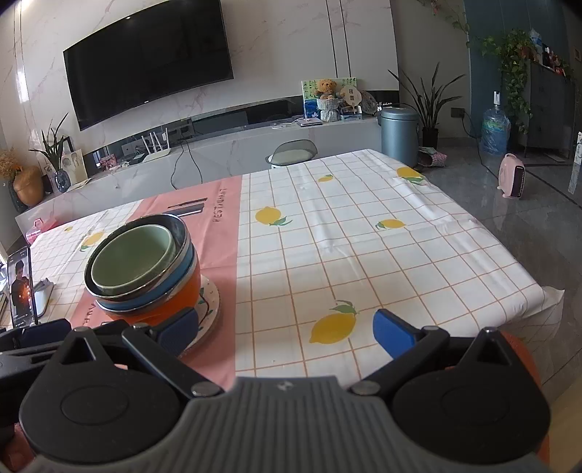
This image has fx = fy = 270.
Question: Work out how far the spot at pixel <361, 42> is from the camera's viewpoint.
Answer: 1.43 m from the camera.

Question: How far is the spot at pixel <146, 291> away from the spot at pixel <379, 49>?
Answer: 2.03 m

Question: What is the distance between the spot at pixel <276, 79> and the spot at pixel <135, 108>, measured point to point?
Answer: I get 1.00 m.

